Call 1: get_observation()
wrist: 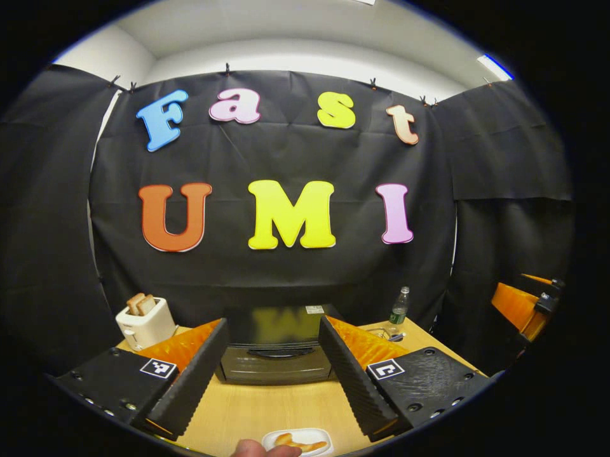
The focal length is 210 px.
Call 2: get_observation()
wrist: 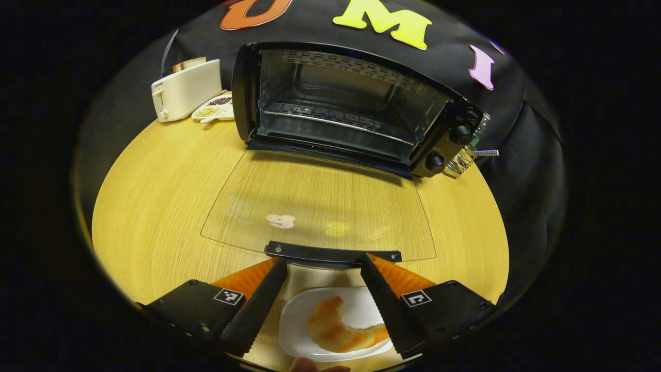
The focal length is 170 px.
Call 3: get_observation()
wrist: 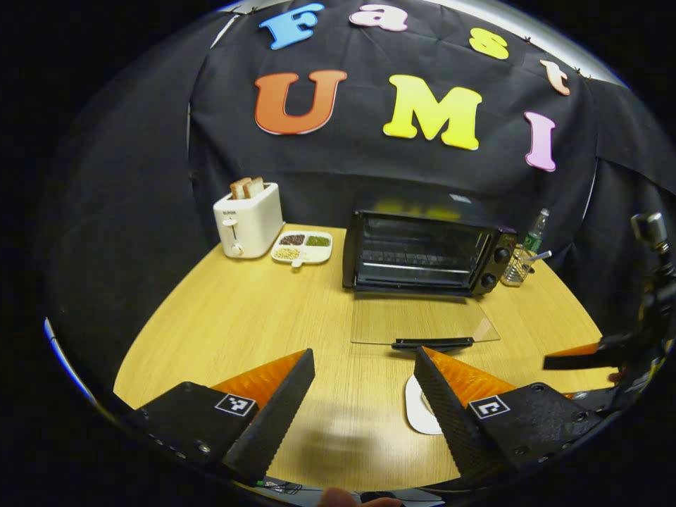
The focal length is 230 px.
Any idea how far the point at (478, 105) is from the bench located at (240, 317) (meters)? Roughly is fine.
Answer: 0.96
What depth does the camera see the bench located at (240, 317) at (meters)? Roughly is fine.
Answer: 0.37
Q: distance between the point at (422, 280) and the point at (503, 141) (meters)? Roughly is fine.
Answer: 0.66
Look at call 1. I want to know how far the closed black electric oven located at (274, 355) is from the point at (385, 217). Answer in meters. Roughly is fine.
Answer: 0.71
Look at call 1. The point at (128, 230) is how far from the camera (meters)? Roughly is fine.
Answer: 0.56
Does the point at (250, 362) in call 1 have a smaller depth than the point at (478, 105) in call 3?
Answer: yes
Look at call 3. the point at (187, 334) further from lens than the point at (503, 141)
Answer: no
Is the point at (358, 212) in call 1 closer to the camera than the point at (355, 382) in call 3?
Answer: no
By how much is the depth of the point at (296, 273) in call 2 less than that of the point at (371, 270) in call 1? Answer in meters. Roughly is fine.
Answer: 0.64
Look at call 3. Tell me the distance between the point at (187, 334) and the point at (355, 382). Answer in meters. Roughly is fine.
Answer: 0.30
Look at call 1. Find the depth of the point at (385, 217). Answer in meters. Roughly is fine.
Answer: 0.81
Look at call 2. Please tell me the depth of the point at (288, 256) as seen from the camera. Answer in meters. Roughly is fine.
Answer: 0.14
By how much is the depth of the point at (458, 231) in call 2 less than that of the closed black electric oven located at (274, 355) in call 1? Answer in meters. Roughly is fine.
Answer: 0.10
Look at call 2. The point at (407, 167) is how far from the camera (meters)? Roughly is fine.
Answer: 0.25
